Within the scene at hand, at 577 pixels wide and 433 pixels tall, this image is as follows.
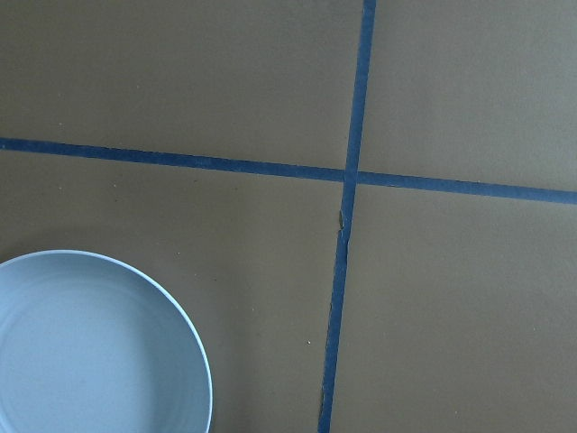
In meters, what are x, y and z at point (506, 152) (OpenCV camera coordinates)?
(0.177, -0.052, 0.340)

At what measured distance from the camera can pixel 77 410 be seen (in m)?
0.349

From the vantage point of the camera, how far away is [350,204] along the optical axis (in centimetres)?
34.4

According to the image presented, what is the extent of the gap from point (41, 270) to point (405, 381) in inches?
12.20

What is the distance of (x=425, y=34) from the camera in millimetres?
336

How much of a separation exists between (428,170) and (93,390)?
334 mm

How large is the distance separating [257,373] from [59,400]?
0.167 metres

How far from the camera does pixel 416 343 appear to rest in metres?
0.350

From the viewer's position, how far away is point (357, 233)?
0.345 m

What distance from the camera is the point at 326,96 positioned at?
33.9cm

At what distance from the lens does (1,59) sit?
34.0 centimetres

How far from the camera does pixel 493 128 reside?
339mm

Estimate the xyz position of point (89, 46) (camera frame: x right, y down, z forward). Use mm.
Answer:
(-163, -137, 339)

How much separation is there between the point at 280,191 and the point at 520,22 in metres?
0.237

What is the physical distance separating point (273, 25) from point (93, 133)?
17.2 centimetres

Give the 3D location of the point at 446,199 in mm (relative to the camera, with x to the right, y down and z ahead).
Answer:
(129, -13, 343)

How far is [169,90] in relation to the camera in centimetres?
34.0

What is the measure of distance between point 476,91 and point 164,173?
263 mm
